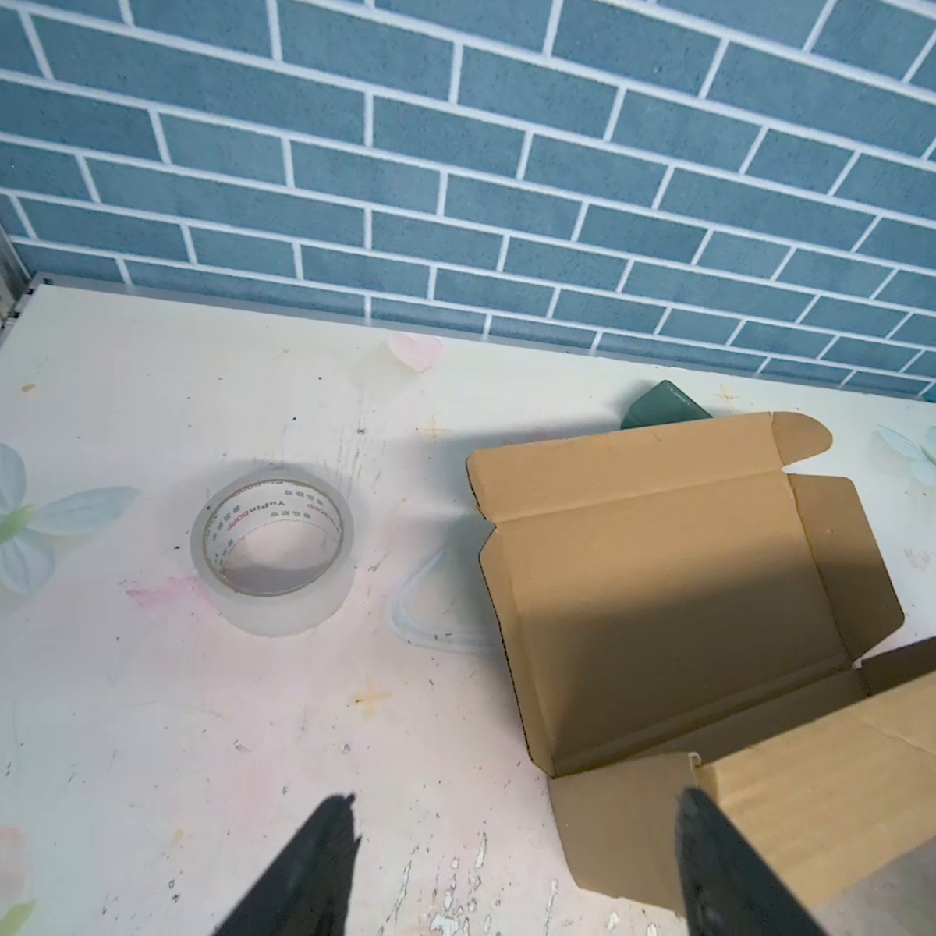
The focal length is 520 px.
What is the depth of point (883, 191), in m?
0.48
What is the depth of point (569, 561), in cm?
38.3
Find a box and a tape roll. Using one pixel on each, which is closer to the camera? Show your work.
Box: at (689, 576), depth ≈ 41.8 cm
Tape roll: at (273, 531), depth ≈ 37.8 cm
Compare the depths: 37.8 < 41.8
Closer: tape roll
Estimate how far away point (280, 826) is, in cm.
28.9
